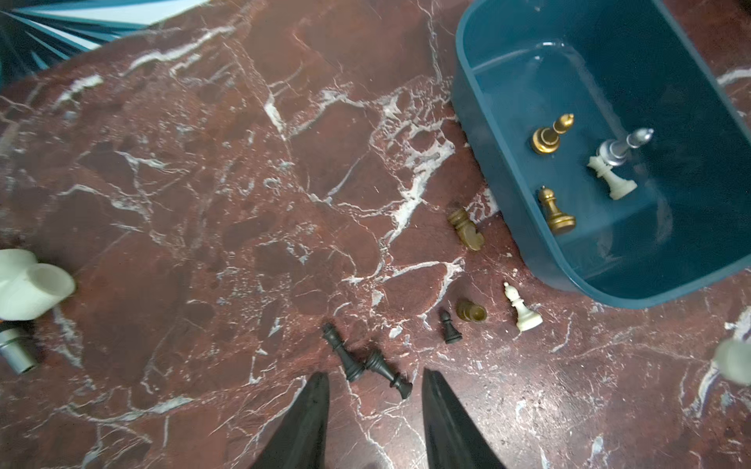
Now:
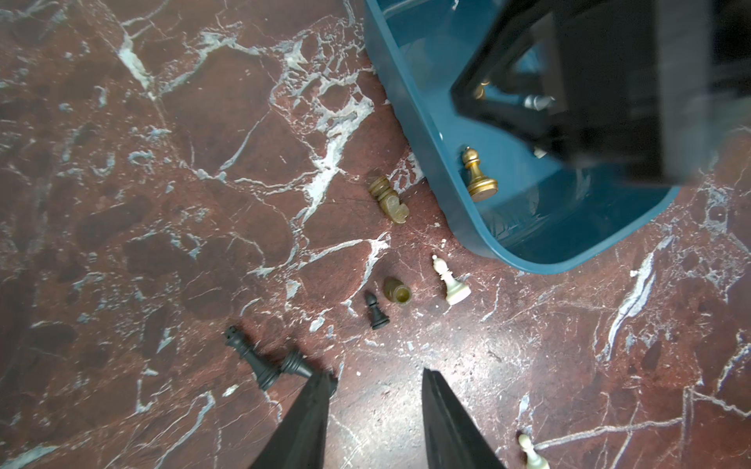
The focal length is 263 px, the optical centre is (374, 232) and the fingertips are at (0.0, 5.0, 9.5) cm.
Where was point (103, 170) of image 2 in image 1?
[245, 190]
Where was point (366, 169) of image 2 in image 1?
[446, 201]
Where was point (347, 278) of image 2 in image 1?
[424, 294]
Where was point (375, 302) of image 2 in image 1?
[449, 319]
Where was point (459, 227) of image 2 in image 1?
[534, 256]
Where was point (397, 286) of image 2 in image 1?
[472, 305]
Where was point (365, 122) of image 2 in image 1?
[446, 162]
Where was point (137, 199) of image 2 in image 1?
[266, 213]
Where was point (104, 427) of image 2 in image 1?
[225, 391]
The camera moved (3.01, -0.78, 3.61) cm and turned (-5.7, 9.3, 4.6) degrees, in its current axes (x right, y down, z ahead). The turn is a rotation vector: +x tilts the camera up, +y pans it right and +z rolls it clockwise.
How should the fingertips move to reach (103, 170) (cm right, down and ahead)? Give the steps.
In image 1: (245, 190)
Lens distortion: small
Without the rotation = (245, 190) rotated by (5.7, -9.3, -4.6) degrees = (179, 171)
Shift in x = 179 - 103 = 76 px
Pixels from centre = 179 - 374 = -195 px
Depth = (focal length * move right - pixels from centre * move ahead) / shift = (263 * 3.01 - (-195) * 3.61) / 76 = (791.63 - (-703.95)) / 76 = 1495.58 / 76 = 19.7 cm
Right of the camera: about -20.4 cm
Down from the camera: about -4.4 cm
From the fingertips = (right, down, depth) - fingertips = (-20.4, -4.4, 19.7) - (0.0, 5.0, 9.5) = (-20.4, -9.4, 10.2) cm
Would the fingertips close on that exact spot? no
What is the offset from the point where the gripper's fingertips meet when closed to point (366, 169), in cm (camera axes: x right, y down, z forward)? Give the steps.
In image 1: (446, 201)
Lens distortion: small
Without the rotation = (446, 201) rotated by (5.7, -9.3, -4.6) degrees = (399, 171)
Shift in x = 399 - 366 = 33 px
Pixels from centre = 399 - 374 = 25 px
Depth = (focal length * move right - pixels from centre * move ahead) / shift = (263 * 3.01 - 25 * 3.61) / 33 = (791.63 - 90.25) / 33 = 701.38 / 33 = 21.3 cm
Right of the camera: about -0.7 cm
Down from the camera: about -4.8 cm
From the fingertips = (right, down, depth) - fingertips = (-0.7, -4.8, 21.3) - (0.0, 5.0, 9.5) = (-0.7, -9.8, 11.8) cm
Would the fingertips close on that exact spot? no
